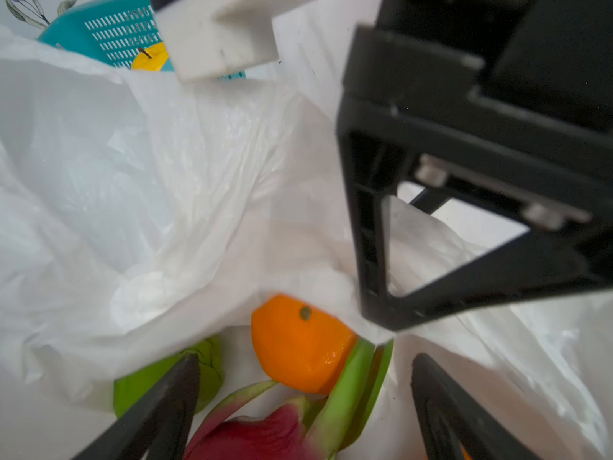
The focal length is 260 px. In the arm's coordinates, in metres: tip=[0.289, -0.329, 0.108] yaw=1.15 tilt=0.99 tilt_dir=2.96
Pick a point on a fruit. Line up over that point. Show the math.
Fruit: pixel (303, 340)
Spot straight below the gripper: (335, 371)
Offset right in the image ≈ -0.017 m
Offset up in the image ≈ 0.014 m
Image right, in the arm's axes = (cos(yaw), sin(yaw)) = (cos(1.15), sin(1.15)) = (0.408, 0.913)
Image up, in the arm's axes = (-sin(yaw), cos(yaw)) = (-0.913, 0.408)
Move = offset right × image right + offset up × image up = -0.017 × (0.408, 0.913) + 0.014 × (-0.913, 0.408) = (-0.020, -0.010) m
Target = tip + move = (0.289, -0.329) + (-0.020, -0.010) = (0.269, -0.339) m
Distance to move = √((-0.020)² + (-0.010)²) = 0.022 m
Lined up to begin with (within 0.02 m)? 0.022 ≥ 0.02, so no
